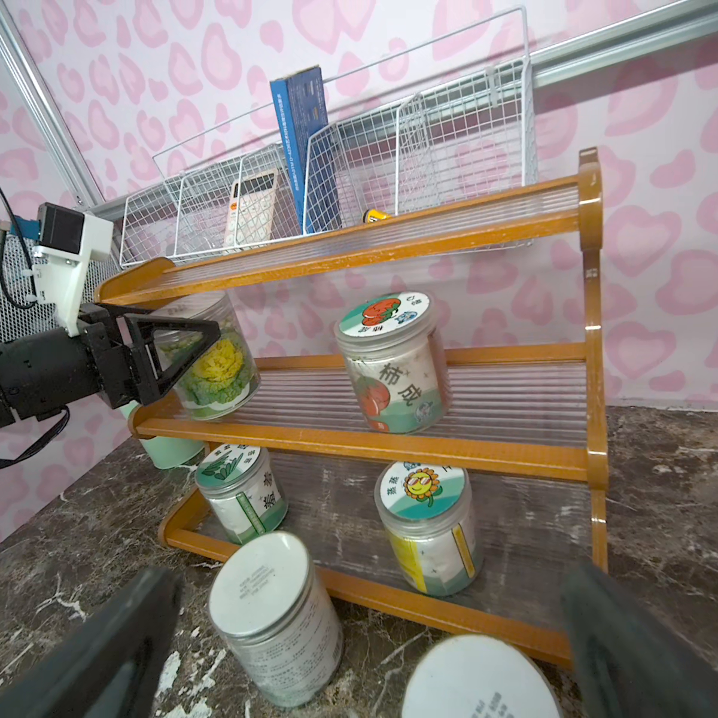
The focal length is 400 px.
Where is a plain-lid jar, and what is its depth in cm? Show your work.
Location: (477, 683)
Opposite edges: (411, 676), (543, 676)
Apparent size = 543 - 411 = 132 px
True size: about 7.3 cm
Distance = focal length * true size / apparent size = 400 * 7.3 / 132 = 22.1 cm
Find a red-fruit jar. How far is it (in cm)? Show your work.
Location: (390, 366)
Opposite edges: (349, 375), (444, 354)
Apparent size = sqrt((444 - 349)^2 + (375 - 354)^2) = 97 px
True size: about 7.7 cm
Distance = focal length * true size / apparent size = 400 * 7.7 / 97 = 31.8 cm
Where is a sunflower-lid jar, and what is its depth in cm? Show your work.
Location: (426, 528)
Opposite edges: (386, 535), (475, 519)
Apparent size = sqrt((475 - 386)^2 + (535 - 519)^2) = 90 px
True size: about 7.6 cm
Distance = focal length * true size / apparent size = 400 * 7.6 / 90 = 33.8 cm
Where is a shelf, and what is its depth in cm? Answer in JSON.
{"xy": [590, 312], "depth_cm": 30.5}
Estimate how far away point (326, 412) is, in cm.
39.9
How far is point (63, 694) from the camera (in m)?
0.062
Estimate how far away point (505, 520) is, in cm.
41.8
